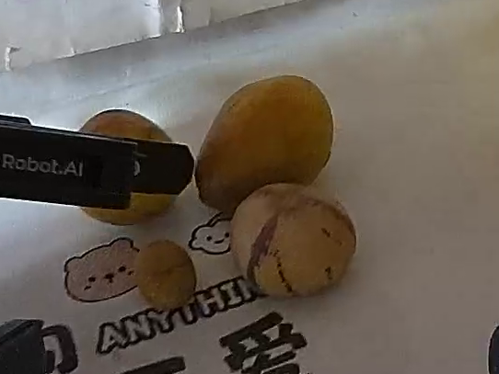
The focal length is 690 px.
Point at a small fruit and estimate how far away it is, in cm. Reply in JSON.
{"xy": [292, 234], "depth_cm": 26.5}
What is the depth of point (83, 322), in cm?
28.1
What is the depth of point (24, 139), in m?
0.190
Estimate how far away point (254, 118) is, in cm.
30.0
